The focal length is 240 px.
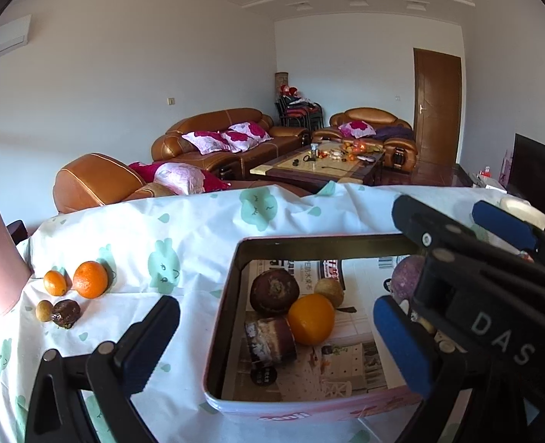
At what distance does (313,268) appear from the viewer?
230mm

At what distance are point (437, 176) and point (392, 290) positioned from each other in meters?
3.778

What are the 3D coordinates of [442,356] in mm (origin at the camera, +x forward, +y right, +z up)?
(53, 57, -44)

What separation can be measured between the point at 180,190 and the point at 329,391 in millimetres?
1229

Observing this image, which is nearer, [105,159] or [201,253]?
[201,253]

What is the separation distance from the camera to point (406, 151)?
2722 millimetres

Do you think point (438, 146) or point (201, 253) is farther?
point (438, 146)

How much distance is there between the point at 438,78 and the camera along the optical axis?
8.894 feet

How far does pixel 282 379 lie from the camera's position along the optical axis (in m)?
0.138

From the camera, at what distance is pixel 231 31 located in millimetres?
2771

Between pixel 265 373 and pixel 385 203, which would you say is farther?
pixel 385 203

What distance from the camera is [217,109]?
119.18 inches

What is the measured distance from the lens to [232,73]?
10.152 feet

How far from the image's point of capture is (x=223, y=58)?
284.3cm

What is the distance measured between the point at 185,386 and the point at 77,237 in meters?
0.258

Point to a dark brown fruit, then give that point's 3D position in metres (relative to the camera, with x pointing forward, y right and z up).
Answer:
[274,292], at (0.183, 0.002, -0.057)

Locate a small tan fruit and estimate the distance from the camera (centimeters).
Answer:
[329,292], 18.2 centimeters

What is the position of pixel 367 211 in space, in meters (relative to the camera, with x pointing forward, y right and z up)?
(0.248, 0.106, 0.012)

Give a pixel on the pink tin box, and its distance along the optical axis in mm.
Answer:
(225, 313), 155 mm

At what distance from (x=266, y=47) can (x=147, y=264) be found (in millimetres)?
4697
